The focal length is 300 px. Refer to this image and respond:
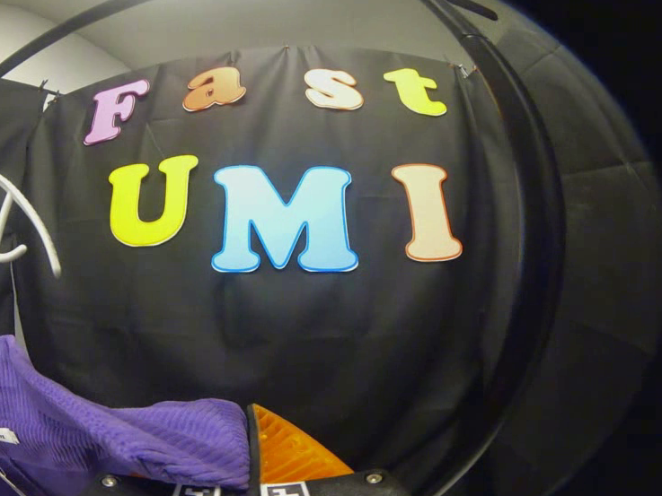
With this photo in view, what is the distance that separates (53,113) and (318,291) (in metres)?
1.573

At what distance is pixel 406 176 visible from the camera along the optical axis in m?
0.775

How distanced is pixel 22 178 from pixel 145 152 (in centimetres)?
79.3

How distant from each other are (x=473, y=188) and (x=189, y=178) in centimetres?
84.8

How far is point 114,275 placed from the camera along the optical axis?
26.94 inches

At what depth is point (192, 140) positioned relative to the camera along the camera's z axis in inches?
30.74

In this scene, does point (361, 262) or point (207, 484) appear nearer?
point (207, 484)

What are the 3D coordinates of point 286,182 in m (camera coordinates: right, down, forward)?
(-0.112, -0.199, 0.750)

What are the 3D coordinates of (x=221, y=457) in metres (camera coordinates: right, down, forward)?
(-0.034, 0.089, 0.075)

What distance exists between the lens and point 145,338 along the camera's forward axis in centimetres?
65.7

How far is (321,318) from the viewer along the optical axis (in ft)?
2.282

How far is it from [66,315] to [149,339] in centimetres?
37.4

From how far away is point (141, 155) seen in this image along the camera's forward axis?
76.5 centimetres

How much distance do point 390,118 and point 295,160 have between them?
352 millimetres

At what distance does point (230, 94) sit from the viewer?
0.819 meters

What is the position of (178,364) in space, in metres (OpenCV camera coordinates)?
(-0.403, 0.367, 0.649)

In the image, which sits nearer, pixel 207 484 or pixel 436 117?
pixel 207 484

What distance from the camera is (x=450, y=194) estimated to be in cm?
78.3

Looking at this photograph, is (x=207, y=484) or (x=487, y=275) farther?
(x=487, y=275)

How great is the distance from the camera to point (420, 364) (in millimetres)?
723

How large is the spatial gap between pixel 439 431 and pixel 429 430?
45mm
